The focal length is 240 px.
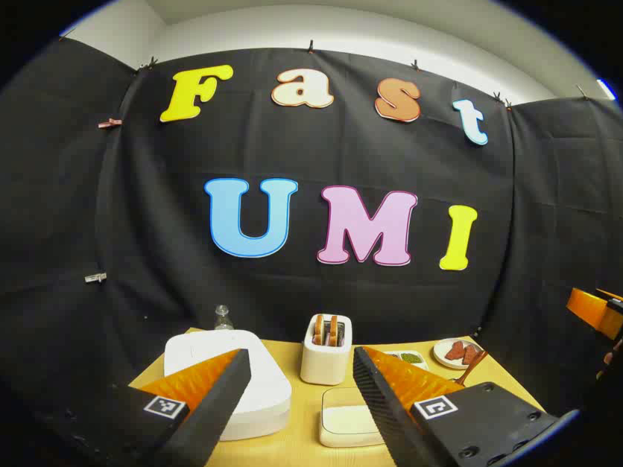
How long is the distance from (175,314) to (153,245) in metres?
0.319

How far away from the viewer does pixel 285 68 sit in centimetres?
74.4

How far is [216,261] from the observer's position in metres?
0.778

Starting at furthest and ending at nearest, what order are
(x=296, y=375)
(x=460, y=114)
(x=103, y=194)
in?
(x=460, y=114) → (x=103, y=194) → (x=296, y=375)

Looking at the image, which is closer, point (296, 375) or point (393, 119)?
point (296, 375)

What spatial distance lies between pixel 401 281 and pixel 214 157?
83.8 centimetres

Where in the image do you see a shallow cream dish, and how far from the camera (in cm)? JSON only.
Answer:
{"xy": [348, 420], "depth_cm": 36.8}

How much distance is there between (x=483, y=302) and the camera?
812 mm

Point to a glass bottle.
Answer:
(222, 316)

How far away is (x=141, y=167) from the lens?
2.312ft

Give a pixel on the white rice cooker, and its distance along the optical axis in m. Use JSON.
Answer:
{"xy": [264, 395], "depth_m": 0.302}

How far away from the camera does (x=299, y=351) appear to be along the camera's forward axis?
71.0 centimetres

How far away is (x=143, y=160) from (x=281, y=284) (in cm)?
75.7

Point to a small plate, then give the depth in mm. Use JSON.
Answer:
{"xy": [460, 352], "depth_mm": 617}

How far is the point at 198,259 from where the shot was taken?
772 millimetres

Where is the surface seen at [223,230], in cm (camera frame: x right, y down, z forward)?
(-29.9, -1.4, 77.7)

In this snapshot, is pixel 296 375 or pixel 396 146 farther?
pixel 396 146

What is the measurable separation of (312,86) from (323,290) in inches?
34.10

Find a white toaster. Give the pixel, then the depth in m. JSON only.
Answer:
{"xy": [327, 349], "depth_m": 0.516}

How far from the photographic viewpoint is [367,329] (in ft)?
2.536

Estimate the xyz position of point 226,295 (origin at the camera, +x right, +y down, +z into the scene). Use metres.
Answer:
(-0.301, 0.248, 0.778)

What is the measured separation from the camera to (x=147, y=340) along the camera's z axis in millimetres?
738
